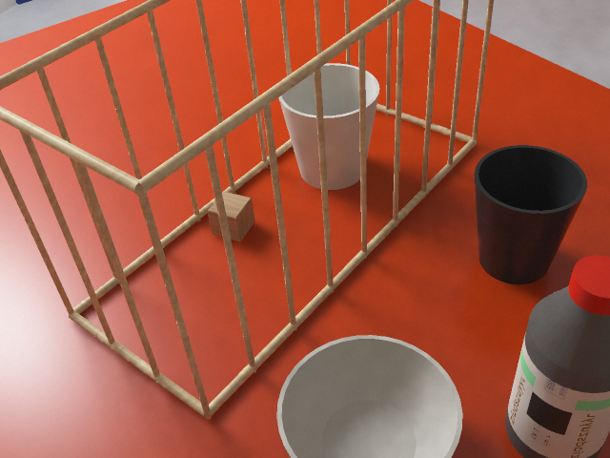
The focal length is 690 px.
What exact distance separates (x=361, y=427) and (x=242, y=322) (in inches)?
4.15

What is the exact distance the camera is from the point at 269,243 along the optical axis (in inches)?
23.49

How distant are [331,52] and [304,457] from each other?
250 millimetres

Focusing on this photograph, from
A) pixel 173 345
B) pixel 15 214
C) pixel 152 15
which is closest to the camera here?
pixel 152 15

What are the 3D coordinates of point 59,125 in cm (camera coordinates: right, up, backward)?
(-16.6, 7.0, -46.5)

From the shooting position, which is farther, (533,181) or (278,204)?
(533,181)

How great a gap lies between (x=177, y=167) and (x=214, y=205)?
0.249m

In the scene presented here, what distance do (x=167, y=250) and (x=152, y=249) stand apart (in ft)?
0.048

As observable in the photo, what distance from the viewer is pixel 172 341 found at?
52.5 centimetres

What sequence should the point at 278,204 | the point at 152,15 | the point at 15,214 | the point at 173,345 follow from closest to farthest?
the point at 278,204
the point at 152,15
the point at 173,345
the point at 15,214

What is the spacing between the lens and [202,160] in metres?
0.691

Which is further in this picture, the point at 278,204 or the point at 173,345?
the point at 173,345

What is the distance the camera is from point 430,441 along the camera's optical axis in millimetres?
438

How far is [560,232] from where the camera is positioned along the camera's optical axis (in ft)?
1.646

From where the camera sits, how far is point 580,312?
35.6 cm

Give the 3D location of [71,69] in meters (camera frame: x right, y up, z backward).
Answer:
(-0.287, 0.197, -0.847)

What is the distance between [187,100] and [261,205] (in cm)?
20.9

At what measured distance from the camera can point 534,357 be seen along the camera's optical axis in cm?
38.2

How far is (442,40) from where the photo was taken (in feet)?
2.746

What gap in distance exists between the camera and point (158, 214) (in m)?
0.635

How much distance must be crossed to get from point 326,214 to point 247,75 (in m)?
0.367

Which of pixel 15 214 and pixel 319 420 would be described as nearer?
pixel 319 420

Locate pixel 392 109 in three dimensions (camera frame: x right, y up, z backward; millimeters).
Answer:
(92, 126, -721)
